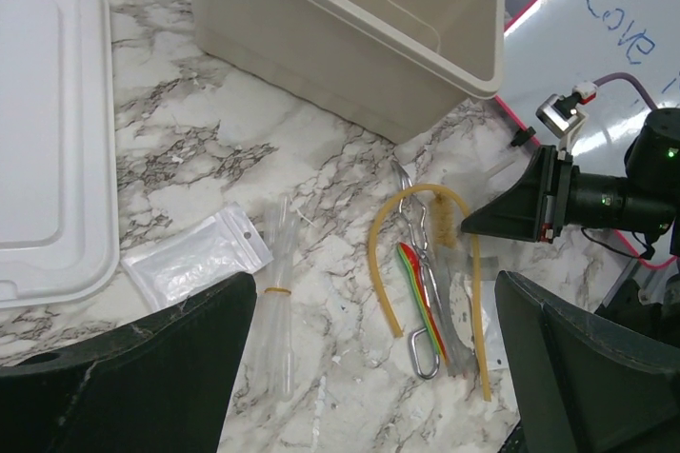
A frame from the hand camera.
Suppose the gripper grabbed at its current spot and missed the white lid at (x=38, y=139); from the camera's view, was the white lid at (x=38, y=139) to the left or right of the miss?
1: right
2: left
-> 2: left
If I nudge the white lid at (x=38, y=139) horizontally to decrease its separation from the gripper, does it move left or right?
1: left
2: right
-> 2: right
